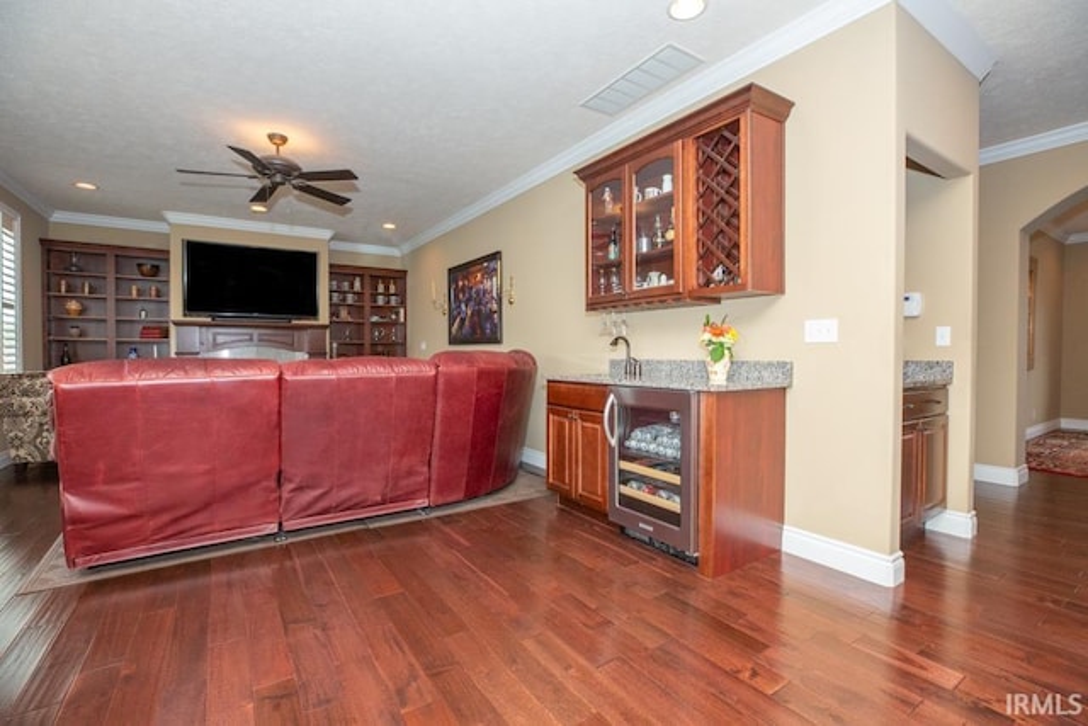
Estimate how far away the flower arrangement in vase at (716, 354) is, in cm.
280.3
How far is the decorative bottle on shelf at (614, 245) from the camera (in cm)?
354.9
